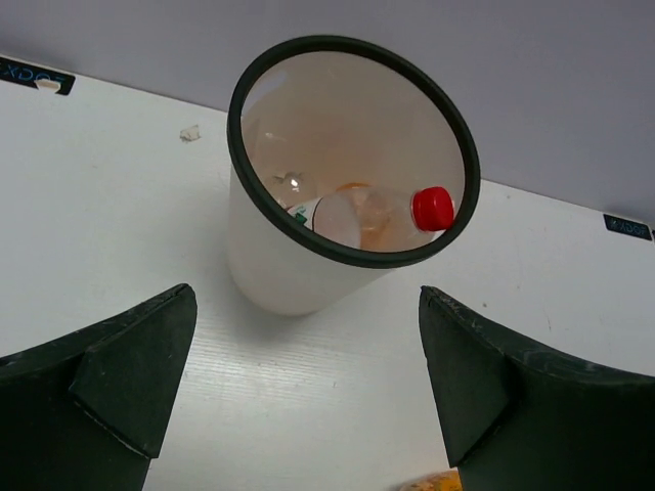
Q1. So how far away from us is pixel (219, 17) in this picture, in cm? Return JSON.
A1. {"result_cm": 43.3}

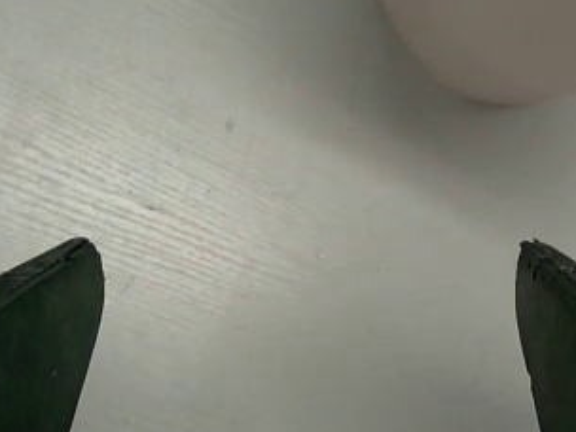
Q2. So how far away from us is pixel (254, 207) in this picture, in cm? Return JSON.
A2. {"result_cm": 33.6}

